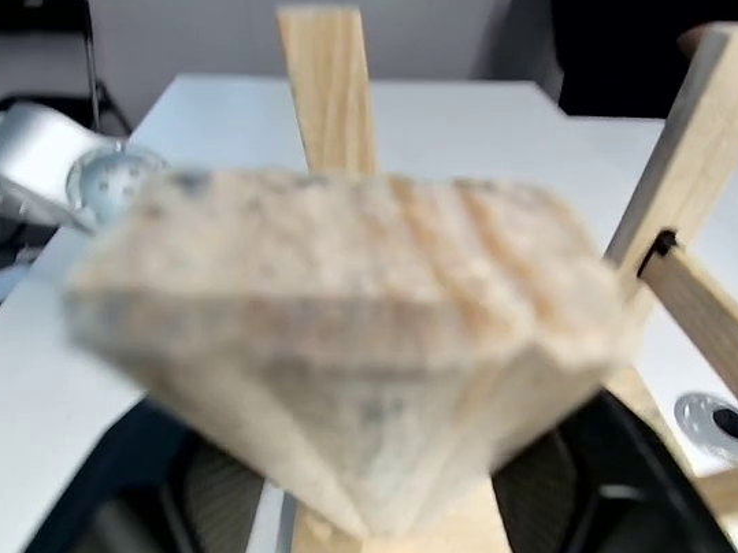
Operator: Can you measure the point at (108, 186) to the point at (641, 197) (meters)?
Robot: 0.278 meters
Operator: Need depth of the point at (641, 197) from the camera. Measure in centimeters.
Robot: 18.4 centimeters
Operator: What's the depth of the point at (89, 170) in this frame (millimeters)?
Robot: 252 millimeters
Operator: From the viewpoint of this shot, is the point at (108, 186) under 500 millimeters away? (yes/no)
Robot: yes
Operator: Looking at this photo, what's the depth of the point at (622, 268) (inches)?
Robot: 7.8 inches
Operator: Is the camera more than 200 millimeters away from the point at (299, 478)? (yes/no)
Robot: no
